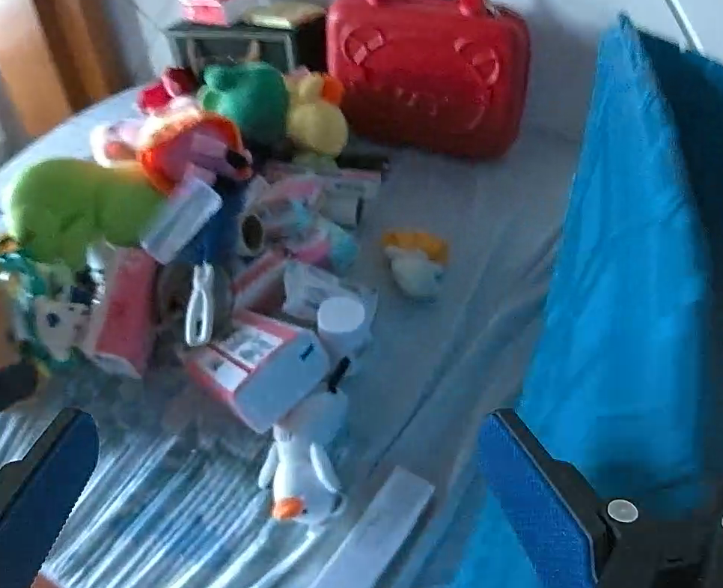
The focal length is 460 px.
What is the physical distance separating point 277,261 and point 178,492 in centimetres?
25.7

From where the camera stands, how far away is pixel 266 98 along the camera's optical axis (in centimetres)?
52.7

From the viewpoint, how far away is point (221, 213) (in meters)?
0.424

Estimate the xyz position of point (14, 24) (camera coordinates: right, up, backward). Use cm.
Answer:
(-81.2, 65.5, -72.7)

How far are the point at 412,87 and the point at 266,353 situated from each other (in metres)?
0.434

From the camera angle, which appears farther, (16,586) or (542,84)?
(542,84)

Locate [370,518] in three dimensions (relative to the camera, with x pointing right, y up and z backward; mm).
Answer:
(12, -190, -359)

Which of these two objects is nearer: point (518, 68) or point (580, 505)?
point (580, 505)

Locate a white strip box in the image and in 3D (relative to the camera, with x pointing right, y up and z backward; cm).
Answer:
(373,545), at (1.5, -20.8, -34.1)

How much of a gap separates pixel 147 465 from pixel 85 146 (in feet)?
2.109

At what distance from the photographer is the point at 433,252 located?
548mm

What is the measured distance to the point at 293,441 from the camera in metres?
0.359

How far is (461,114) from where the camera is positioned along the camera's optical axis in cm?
60.7

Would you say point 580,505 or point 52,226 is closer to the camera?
point 580,505

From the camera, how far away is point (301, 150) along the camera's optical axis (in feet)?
1.888

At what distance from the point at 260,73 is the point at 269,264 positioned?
25.5 centimetres

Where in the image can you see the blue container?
(694, 291)

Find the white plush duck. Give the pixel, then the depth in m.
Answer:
[309,463], 0.353 m

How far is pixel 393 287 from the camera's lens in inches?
20.96

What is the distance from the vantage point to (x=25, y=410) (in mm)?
396
